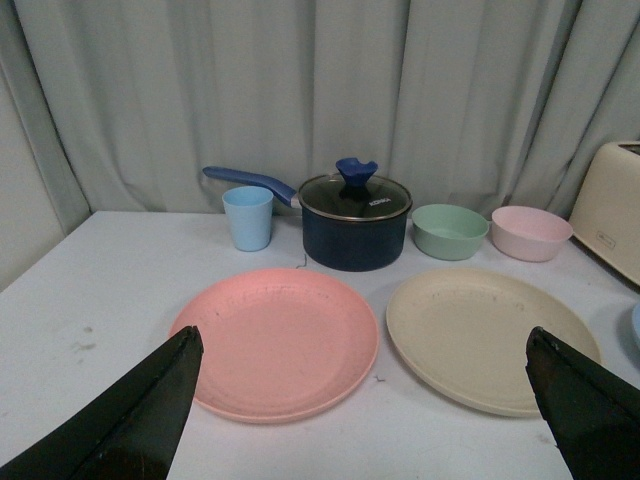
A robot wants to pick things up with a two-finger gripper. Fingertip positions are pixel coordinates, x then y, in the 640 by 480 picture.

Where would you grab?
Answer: [[459, 234], [491, 237]]

